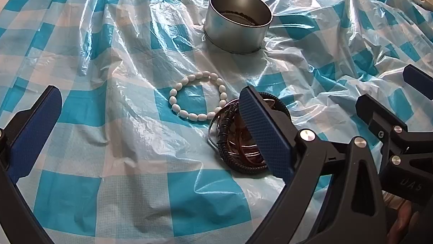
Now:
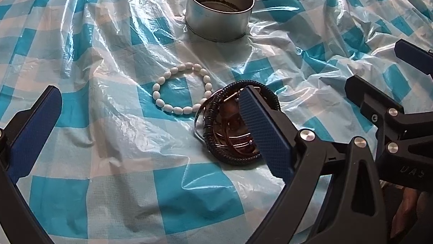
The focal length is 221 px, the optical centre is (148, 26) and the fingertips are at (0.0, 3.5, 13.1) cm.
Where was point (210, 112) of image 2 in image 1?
[226, 121]
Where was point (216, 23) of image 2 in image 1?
[234, 35]
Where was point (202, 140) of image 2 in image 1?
[215, 147]
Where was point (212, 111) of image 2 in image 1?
[228, 120]
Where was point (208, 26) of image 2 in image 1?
[227, 37]
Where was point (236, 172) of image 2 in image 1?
[246, 180]
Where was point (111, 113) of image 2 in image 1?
[128, 114]
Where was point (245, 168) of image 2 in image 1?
[255, 177]
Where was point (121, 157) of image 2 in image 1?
[136, 158]
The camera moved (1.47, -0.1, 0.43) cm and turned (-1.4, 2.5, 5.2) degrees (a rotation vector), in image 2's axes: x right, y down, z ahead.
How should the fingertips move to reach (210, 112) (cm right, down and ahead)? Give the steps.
Same point in image 1: (226, 121)
Lens distortion: too large to triangulate
Depth ≈ 17.5 cm
Right of the camera ≈ 5.3 cm
Down from the camera ≈ 7.5 cm
Offset = (right, down, depth) - fingertips = (5.3, 7.5, 17.5) - (0.0, 3.5, 13.1) = (5.3, 4.0, 4.4) cm
Would closing now pinch that exact spot? no
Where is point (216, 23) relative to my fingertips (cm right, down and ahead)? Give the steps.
Same point in image 1: (234, 35)
Lens distortion: small
With the camera's turn undone = (234, 35) rotated by (1.4, -2.5, -5.2) degrees = (223, 22)
Shift in x = 223 - 216 = 7 px, too small to triangulate
Depth ≈ 27.7 cm
Right of the camera ≈ 8.7 cm
Down from the camera ≈ -0.3 cm
Offset = (right, down, depth) - fingertips = (8.7, -0.3, 27.7) - (0.0, 3.5, 13.1) = (8.7, -3.8, 14.6) cm
Would closing now pinch that exact spot? no
